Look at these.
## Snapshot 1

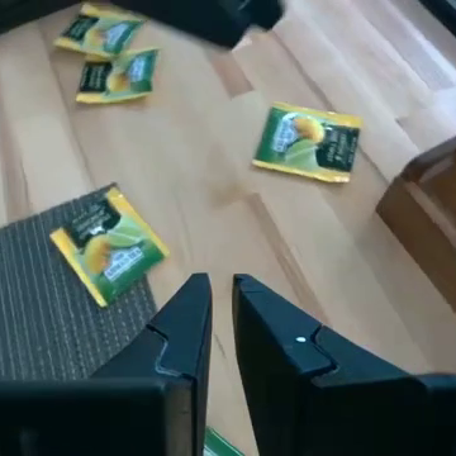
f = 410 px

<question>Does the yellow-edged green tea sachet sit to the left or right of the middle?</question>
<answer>Right.</answer>
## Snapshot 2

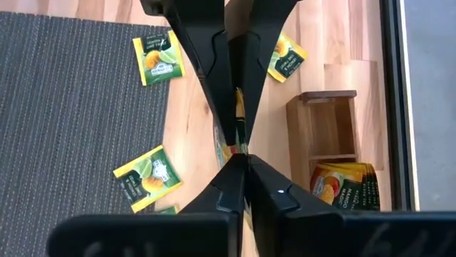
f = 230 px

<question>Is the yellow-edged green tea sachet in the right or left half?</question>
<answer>Left.</answer>
